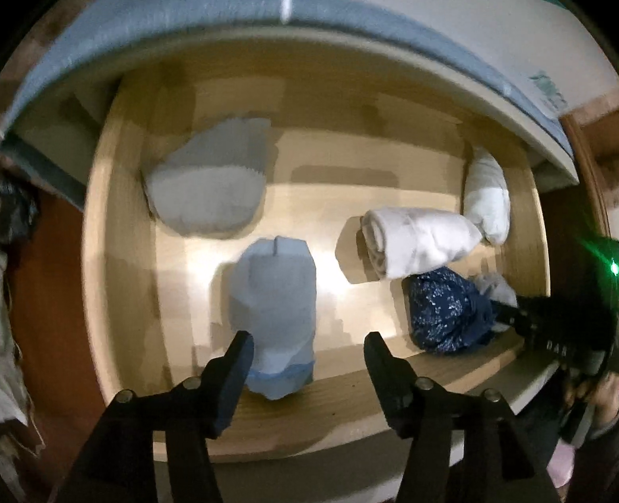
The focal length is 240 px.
The distance of the spot at (162, 146) from the white roll at (418, 242) is about two hundred seven millimetres.
The spot at (224, 88) lies at a distance from the light blue sock roll at (276, 305) of about two hundred three millimetres.
The grey sock roll at (208, 187) appears at a camera distance of one hundred thirty-nine millimetres.
